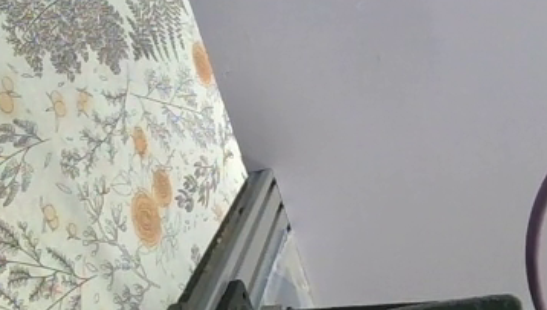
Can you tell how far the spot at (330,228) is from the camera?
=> Relative to the camera, the spot at (330,228) sits at a depth of 76.7 cm.
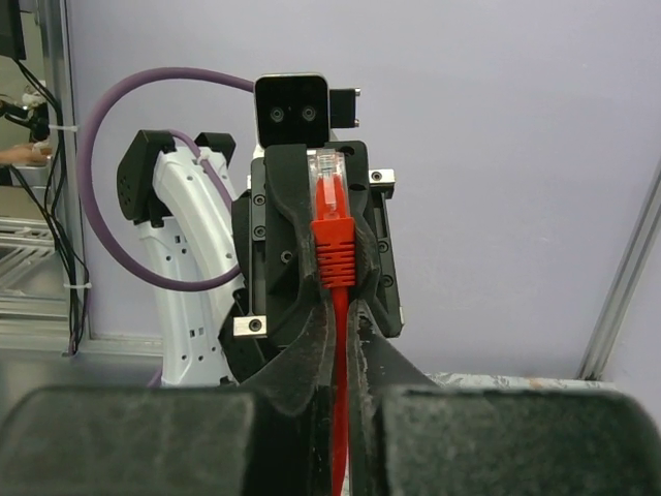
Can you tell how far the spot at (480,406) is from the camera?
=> Relative to the camera, the spot at (480,406) sits at a depth of 3.2 cm.
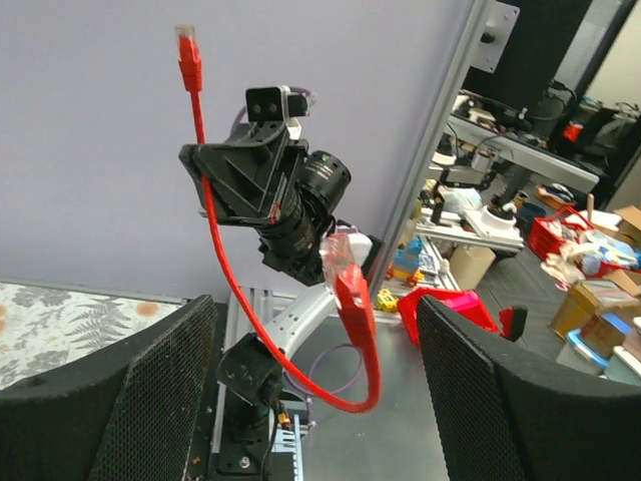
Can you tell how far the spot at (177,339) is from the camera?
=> Relative to the camera, the spot at (177,339) sits at a depth of 11.1 cm.
